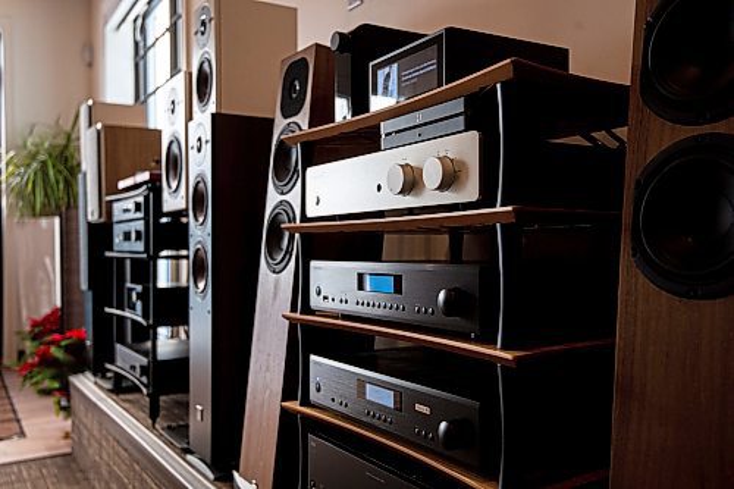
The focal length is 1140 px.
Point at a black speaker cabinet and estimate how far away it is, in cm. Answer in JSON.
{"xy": [223, 275], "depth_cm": 323.9}
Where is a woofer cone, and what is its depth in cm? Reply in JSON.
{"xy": [279, 237], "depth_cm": 297.5}
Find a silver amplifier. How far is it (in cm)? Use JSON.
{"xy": [398, 178], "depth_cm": 222.1}
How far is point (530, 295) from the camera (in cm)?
206.7
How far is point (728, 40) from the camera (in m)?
1.824
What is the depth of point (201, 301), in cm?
330.3
